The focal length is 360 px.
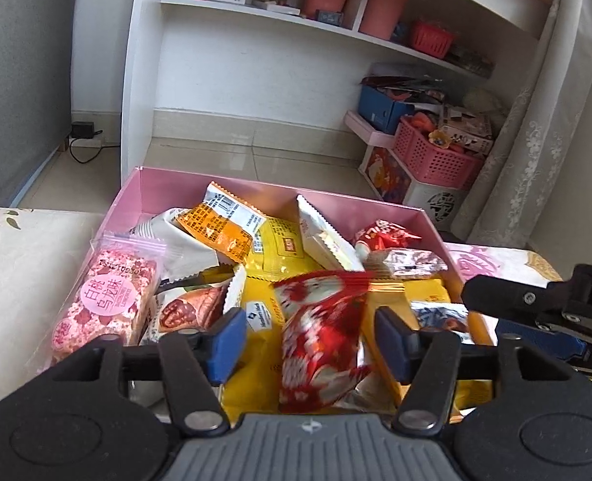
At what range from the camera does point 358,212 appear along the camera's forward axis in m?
0.31

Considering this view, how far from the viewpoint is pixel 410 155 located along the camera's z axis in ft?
2.98

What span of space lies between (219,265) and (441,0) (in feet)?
3.73

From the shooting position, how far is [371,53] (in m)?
1.01

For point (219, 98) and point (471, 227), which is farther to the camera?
point (219, 98)

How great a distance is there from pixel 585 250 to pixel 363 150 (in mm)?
803

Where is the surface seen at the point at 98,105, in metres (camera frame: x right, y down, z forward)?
(-0.585, -0.390, 0.900)

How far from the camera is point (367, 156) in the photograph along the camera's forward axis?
116.3 cm

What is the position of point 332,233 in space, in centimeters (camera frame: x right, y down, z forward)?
(2.6, -0.5, 26.3)

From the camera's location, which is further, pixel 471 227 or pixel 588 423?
pixel 471 227

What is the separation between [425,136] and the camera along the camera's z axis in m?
0.85

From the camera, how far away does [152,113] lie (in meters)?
0.95

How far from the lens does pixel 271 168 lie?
1.07 m

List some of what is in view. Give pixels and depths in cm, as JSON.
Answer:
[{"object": "red packet", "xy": [318, 337], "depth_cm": 14.7}]

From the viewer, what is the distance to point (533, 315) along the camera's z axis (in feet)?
0.36

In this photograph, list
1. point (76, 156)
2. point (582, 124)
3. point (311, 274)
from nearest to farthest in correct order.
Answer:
point (311, 274), point (582, 124), point (76, 156)

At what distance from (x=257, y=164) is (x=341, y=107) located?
339 millimetres

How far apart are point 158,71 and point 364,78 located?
617 millimetres
